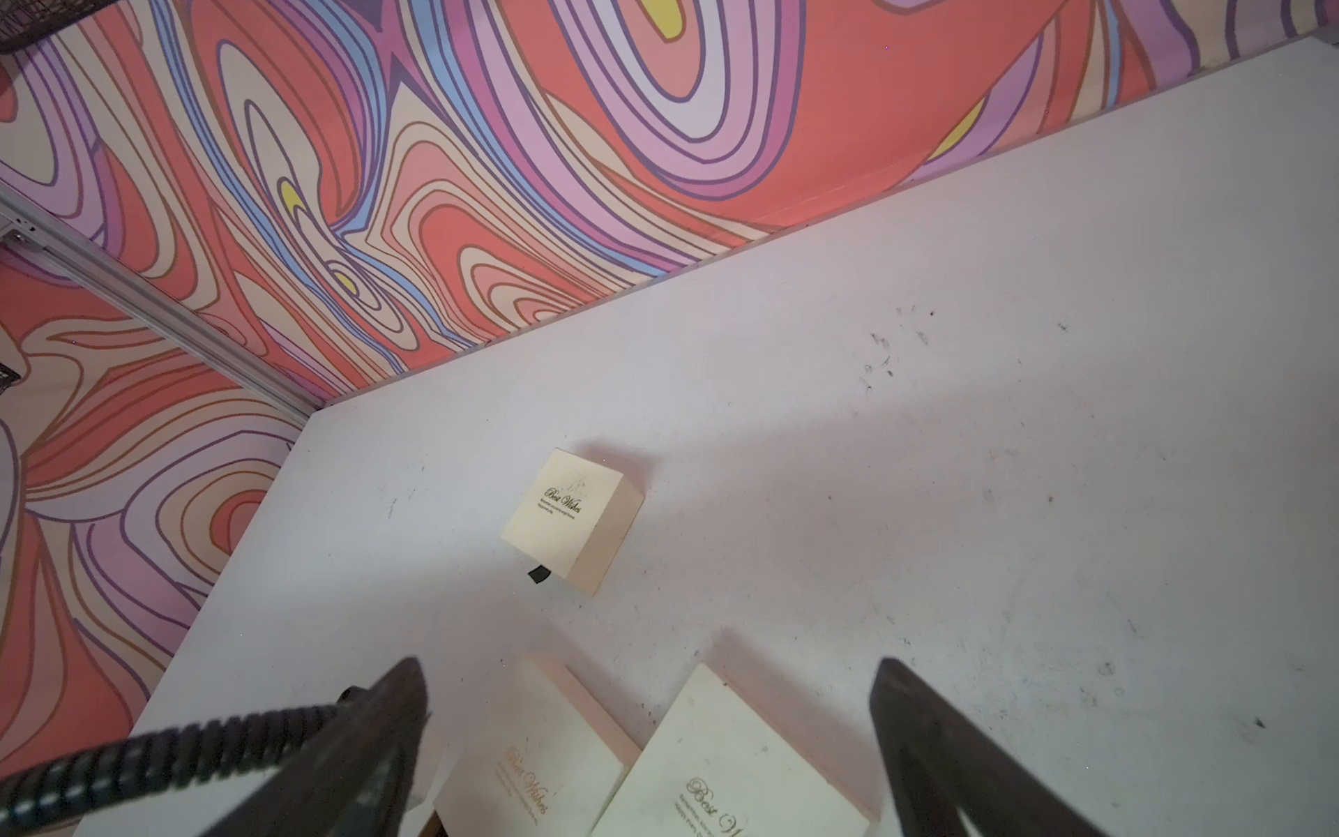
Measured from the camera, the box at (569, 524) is 0.342 metres away.
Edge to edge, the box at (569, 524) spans 0.086 metres.
